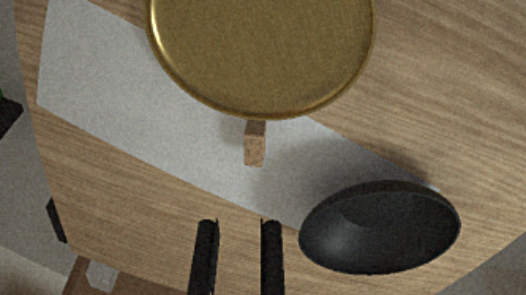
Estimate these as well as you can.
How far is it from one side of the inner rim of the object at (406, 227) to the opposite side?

24.8 cm.

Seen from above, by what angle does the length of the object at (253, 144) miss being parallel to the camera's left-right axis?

89 degrees.

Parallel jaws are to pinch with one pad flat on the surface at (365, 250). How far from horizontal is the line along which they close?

49 degrees.

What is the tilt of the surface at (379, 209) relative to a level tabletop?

0 degrees.

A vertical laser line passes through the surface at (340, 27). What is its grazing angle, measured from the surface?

90 degrees.

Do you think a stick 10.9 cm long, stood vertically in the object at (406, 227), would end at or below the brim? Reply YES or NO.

NO.

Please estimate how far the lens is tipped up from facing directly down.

46 degrees.

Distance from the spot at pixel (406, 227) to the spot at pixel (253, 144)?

32.9 cm.

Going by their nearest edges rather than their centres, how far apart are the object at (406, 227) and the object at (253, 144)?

9.5 cm.

